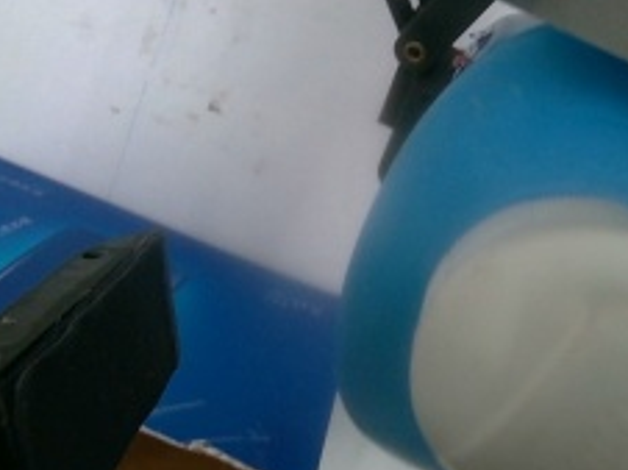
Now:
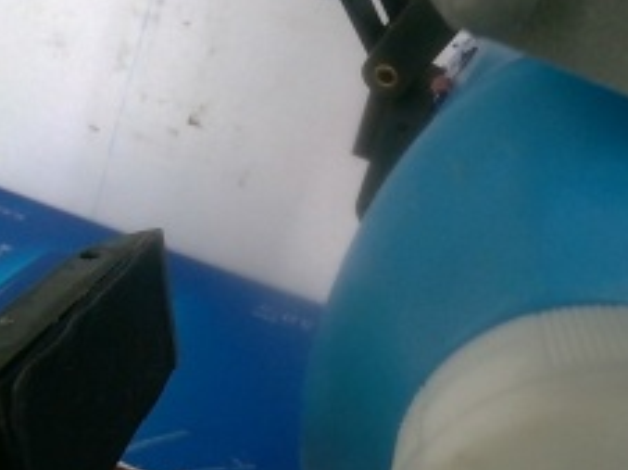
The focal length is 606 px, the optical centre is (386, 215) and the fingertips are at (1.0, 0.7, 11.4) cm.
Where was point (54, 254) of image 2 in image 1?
[71, 231]
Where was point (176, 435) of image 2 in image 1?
[193, 404]
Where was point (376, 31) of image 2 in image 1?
[407, 15]
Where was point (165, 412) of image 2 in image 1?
[183, 383]
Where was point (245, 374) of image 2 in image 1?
[258, 353]
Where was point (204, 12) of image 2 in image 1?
[230, 0]
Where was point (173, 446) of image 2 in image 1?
[192, 414]
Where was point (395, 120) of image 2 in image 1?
[419, 92]
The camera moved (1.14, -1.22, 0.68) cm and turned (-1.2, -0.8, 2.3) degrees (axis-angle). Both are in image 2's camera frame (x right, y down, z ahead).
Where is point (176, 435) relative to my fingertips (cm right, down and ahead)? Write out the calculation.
Same point in image 1: (193, 404)
Lens distortion: small
Without the rotation = (193, 404) rotated by (1.2, 0.8, -2.3) degrees = (211, 397)
Shift in y = 397 - 435 = -38 px
Pixels from centre = 397 - 215 = 182 px
Depth = (focal length * move down - pixels from centre * move ahead) / shift = (606 * (-1.22) - 182 * 0.68) / (-38) = (-739.32 - 123.76) / (-38) = -863.08 / (-38) = 22.7 cm
Right of the camera = (x - centre x) * depth / focal length = (176 - 386) * 22.7 / 606 = -7.9 cm
Down from the camera = (y - centre y) * depth / focal length = (435 - 215) * 22.7 / 606 = 8.2 cm
Offset = (right, down, depth) - fingertips = (-7.9, 8.2, 22.7) - (1.0, 0.7, 11.4) = (-8.9, 7.5, 11.3) cm
Between the fingers? no
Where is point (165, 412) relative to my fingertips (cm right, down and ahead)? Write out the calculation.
Same point in image 1: (183, 383)
Lens distortion: small
Without the rotation = (183, 383) rotated by (1.2, 0.8, -2.3) degrees = (200, 376)
Shift in y = 376 - 412 = -36 px
Pixels from centre = 376 - 215 = 161 px
Depth = (focal length * move down - pixels from centre * move ahead) / shift = (606 * (-1.22) - 161 * 0.68) / (-36) = (-739.32 - 109.48) / (-36) = -848.8 / (-36) = 23.6 cm
Right of the camera ~ -8.7 cm
Down from the camera ~ 7.8 cm
Offset = (right, down, depth) - fingertips = (-8.7, 7.8, 23.6) - (1.0, 0.7, 11.4) = (-9.7, 7.1, 12.2) cm
Between the fingers? no
